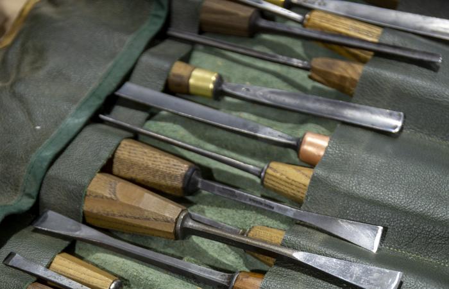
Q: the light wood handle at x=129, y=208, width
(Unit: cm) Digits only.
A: 2.9
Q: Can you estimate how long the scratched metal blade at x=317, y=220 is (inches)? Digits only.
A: 4.3
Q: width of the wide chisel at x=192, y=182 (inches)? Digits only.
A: 0.9
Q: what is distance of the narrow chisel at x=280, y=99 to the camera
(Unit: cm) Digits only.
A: 52.9
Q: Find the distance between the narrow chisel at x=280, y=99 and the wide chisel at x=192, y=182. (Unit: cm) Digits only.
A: 8.1
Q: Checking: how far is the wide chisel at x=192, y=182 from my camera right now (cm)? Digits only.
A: 50.3
